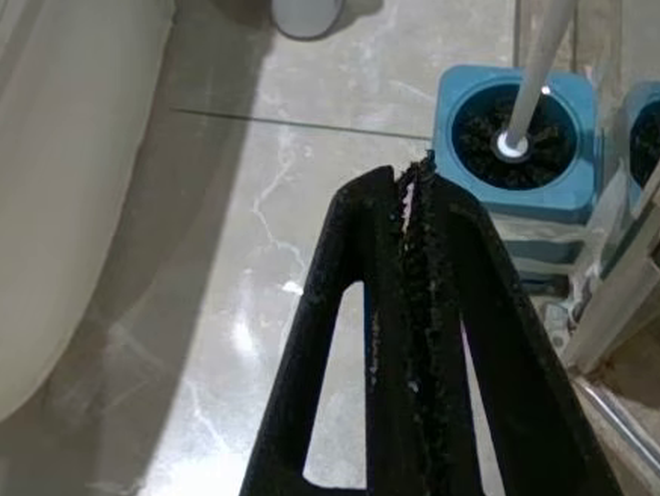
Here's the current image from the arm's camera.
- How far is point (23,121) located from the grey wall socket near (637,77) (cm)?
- Grey wall socket not visible
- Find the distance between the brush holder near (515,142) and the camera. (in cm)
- 58.0 cm
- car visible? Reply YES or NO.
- NO
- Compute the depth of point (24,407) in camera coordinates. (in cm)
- 67.8 cm
